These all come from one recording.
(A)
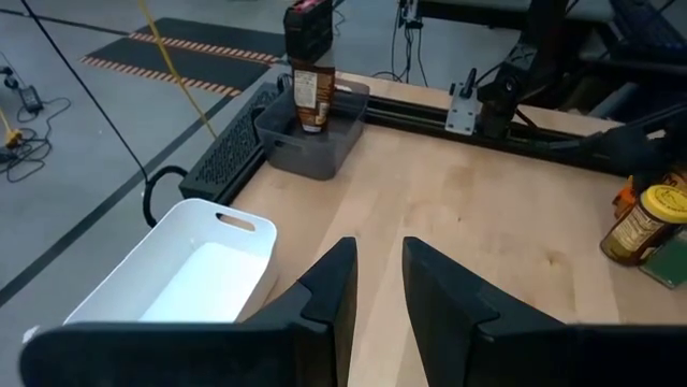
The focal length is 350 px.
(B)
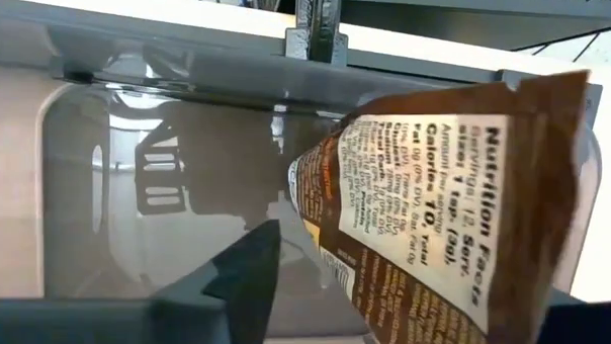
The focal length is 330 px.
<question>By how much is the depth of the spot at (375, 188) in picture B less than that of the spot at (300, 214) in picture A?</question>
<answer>44.9 cm</answer>
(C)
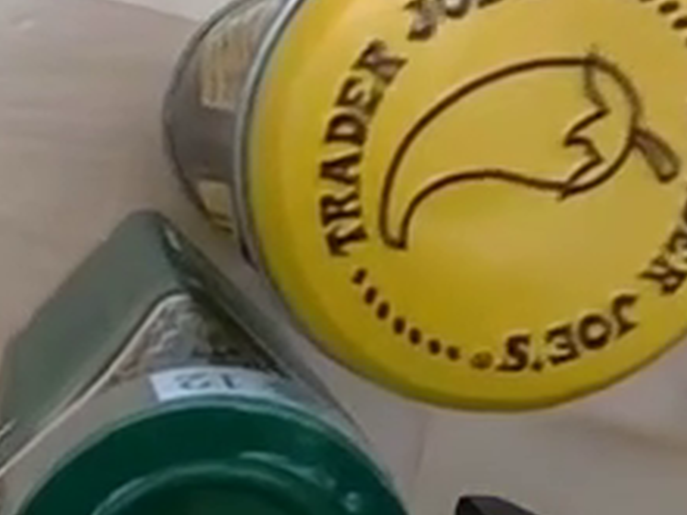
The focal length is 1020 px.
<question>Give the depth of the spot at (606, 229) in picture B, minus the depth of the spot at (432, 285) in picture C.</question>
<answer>10.6 cm</answer>
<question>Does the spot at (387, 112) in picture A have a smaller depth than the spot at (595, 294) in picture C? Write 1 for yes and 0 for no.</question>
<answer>0</answer>
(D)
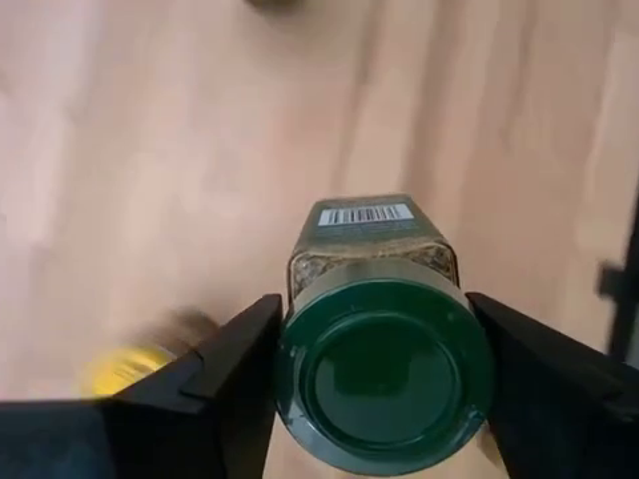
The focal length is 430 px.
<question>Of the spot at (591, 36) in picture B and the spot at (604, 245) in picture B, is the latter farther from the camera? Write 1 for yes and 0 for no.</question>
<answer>0</answer>
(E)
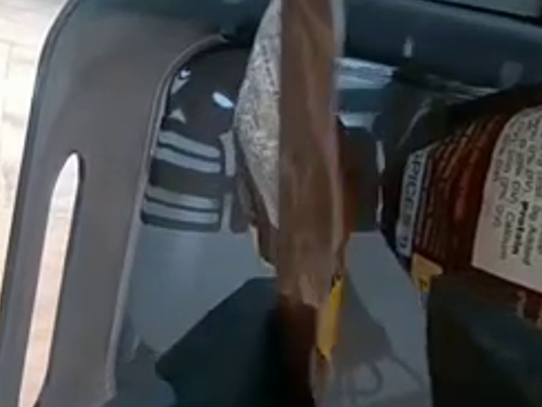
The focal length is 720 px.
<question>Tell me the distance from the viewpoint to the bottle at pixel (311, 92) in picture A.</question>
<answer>59.4 cm</answer>
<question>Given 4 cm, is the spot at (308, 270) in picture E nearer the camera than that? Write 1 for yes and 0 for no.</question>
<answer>0</answer>
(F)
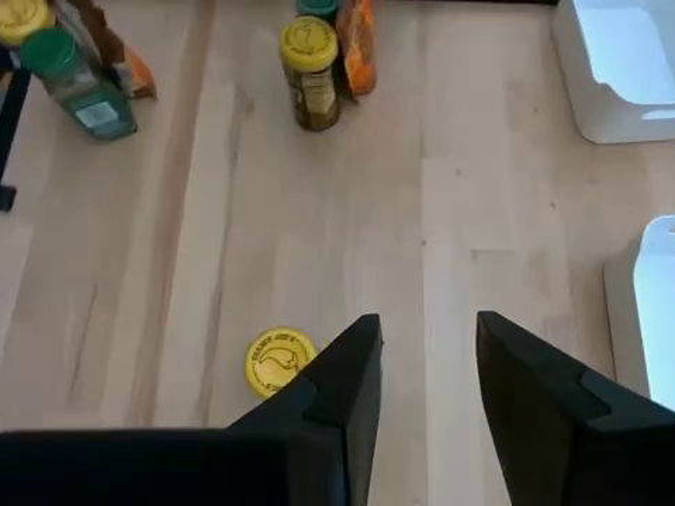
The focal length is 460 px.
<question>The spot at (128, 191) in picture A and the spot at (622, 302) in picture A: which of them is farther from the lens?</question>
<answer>the spot at (128, 191) in picture A</answer>
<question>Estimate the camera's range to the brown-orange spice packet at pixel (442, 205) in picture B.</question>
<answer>5.5 cm</answer>
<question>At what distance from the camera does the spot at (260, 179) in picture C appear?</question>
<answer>9.7 cm</answer>
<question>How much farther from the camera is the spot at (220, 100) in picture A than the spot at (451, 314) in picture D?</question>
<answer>224.2 cm</answer>
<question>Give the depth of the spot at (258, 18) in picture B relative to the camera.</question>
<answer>13.7 cm</answer>
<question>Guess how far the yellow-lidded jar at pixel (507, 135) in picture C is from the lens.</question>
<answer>9.7 cm</answer>
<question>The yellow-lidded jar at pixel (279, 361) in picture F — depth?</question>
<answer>30.6 cm</answer>
